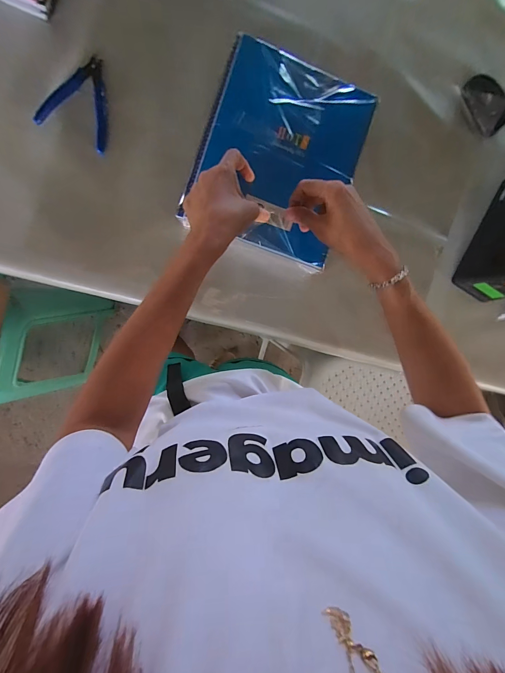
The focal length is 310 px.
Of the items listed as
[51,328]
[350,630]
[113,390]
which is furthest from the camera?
[51,328]

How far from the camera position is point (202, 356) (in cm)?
121.7

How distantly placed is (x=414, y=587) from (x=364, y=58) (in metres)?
0.642

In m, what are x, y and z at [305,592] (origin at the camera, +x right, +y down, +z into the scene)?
(0.028, 0.133, 0.162)

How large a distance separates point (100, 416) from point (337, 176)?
1.350 ft

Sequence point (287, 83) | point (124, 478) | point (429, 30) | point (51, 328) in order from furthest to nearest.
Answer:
point (51, 328) → point (429, 30) → point (287, 83) → point (124, 478)

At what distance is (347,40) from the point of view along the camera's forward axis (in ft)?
1.535

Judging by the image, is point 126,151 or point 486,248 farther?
point 486,248

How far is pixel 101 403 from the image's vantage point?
293 mm

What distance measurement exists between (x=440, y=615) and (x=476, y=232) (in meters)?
0.547

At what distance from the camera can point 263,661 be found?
0.135 m

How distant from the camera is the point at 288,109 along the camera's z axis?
0.409 metres

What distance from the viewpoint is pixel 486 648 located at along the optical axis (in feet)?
0.479

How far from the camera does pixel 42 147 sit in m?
0.412

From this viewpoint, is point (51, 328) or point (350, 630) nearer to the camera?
point (350, 630)

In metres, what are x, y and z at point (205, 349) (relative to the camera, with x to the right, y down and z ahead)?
(-0.185, 0.052, 1.219)

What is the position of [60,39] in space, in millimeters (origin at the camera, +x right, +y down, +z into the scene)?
(-253, -391, 408)

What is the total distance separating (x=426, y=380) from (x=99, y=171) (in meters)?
0.499

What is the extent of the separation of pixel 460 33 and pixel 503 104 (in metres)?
0.132

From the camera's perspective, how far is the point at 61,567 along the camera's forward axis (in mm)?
171

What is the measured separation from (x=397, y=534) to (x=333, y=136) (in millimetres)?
453

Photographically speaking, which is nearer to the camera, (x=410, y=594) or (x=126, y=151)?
(x=410, y=594)

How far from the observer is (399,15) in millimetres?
469
